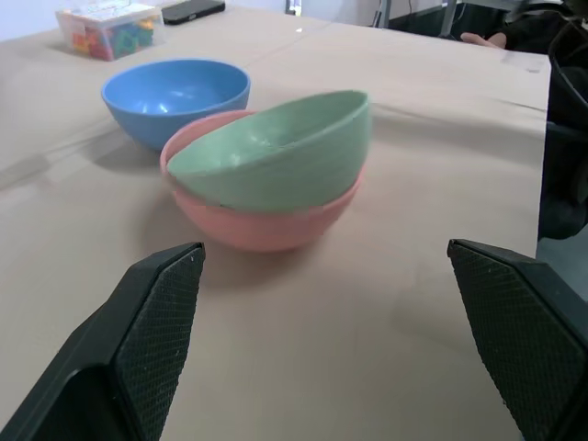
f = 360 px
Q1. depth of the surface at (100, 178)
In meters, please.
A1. 0.327 m

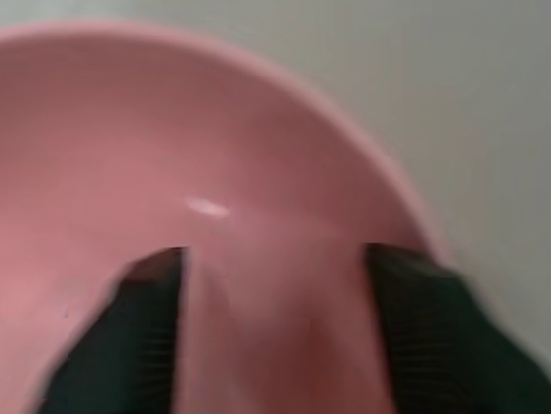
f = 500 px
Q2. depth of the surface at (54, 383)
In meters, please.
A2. 0.062 m

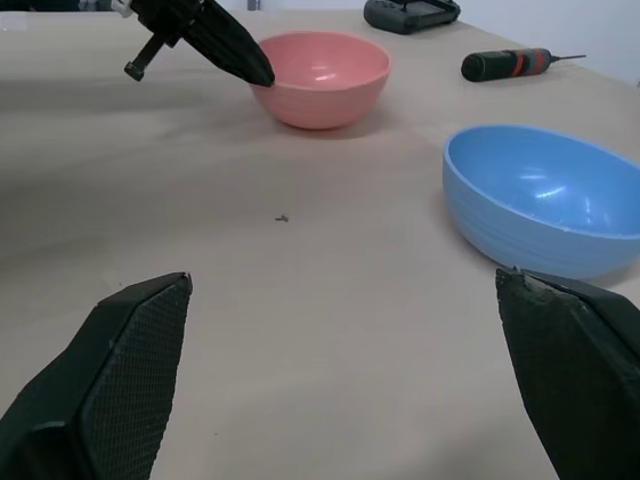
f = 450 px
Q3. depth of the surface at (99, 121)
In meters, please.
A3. 0.383 m

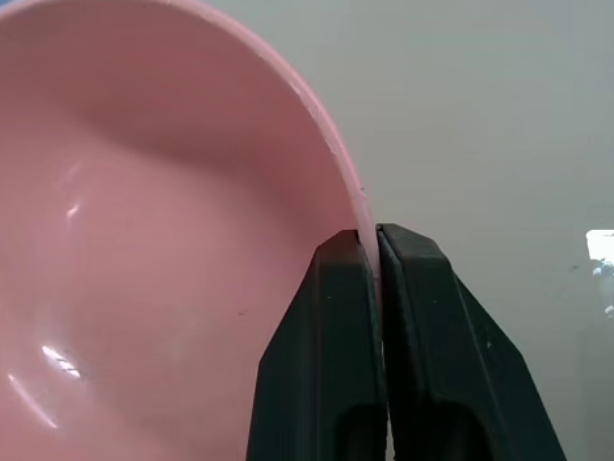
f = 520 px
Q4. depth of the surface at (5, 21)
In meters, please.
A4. 0.105 m

